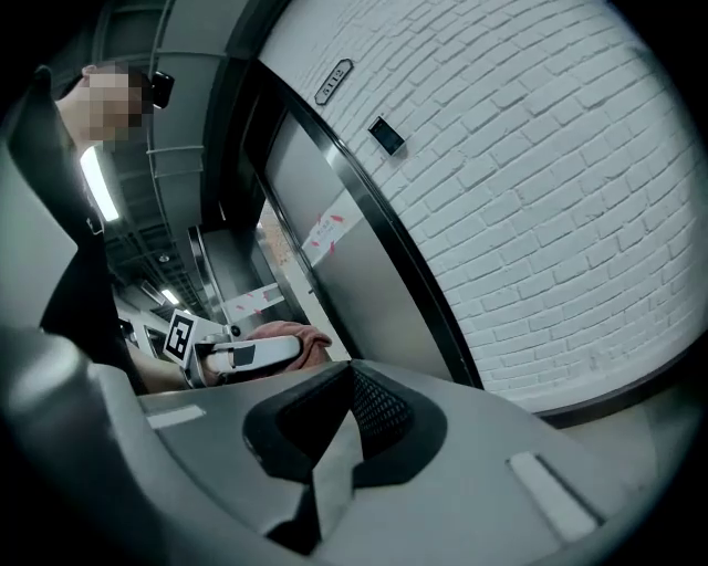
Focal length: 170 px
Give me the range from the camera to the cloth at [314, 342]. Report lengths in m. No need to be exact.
0.18 m
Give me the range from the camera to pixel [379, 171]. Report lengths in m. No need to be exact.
0.55 m
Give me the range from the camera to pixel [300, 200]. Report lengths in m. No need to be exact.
1.15 m
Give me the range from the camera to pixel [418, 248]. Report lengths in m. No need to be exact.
0.56 m
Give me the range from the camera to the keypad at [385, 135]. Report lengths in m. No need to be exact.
0.46 m
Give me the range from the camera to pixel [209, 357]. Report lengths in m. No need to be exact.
0.14 m
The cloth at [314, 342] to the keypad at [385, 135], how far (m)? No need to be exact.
0.64 m
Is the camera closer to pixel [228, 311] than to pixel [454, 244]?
no
